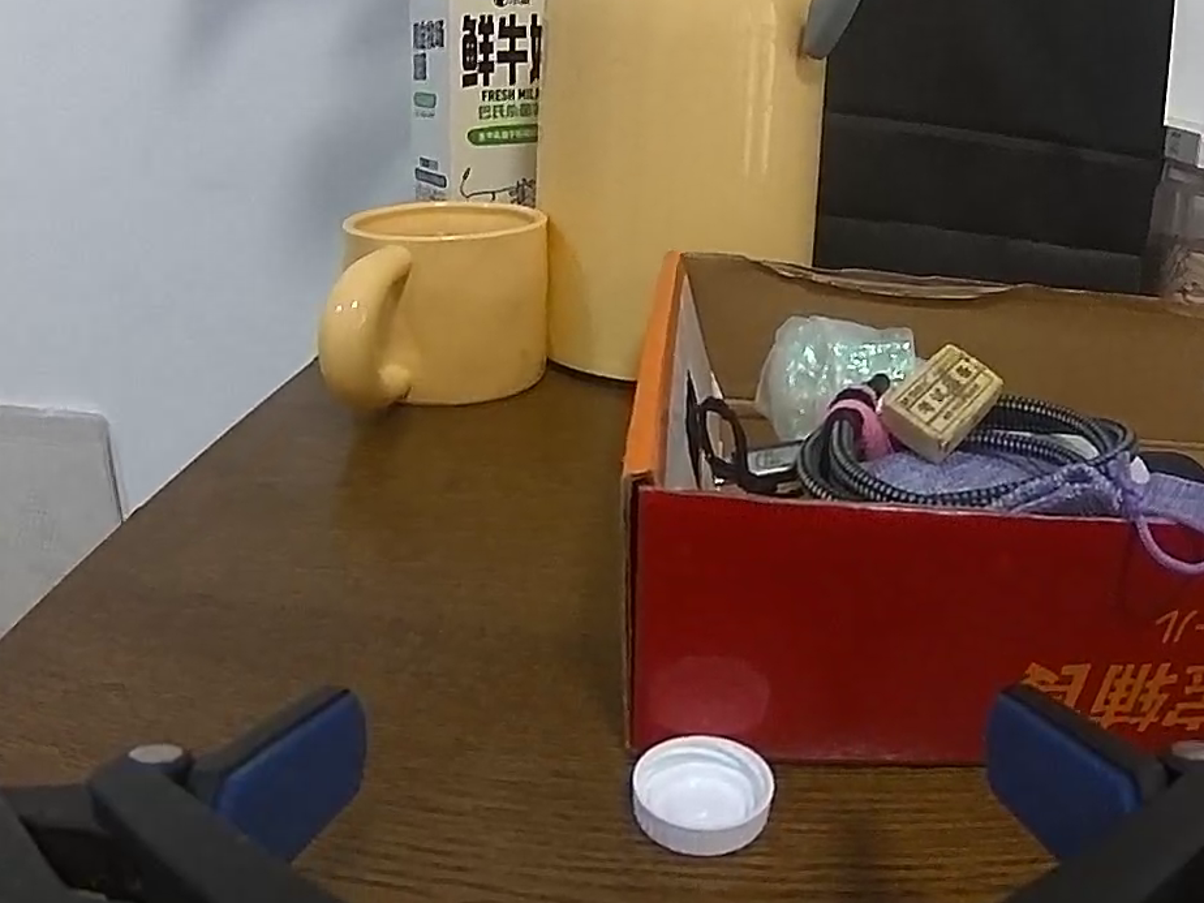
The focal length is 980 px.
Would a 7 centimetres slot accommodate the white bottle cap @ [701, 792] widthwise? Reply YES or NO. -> YES.
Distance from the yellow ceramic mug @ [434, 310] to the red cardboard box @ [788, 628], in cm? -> Straight line: 26.1 centimetres.
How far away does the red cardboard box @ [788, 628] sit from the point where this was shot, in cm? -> The camera is 20.0 centimetres from the red cardboard box @ [788, 628].
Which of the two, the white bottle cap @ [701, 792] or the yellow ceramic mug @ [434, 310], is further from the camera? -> The yellow ceramic mug is the more distant one.
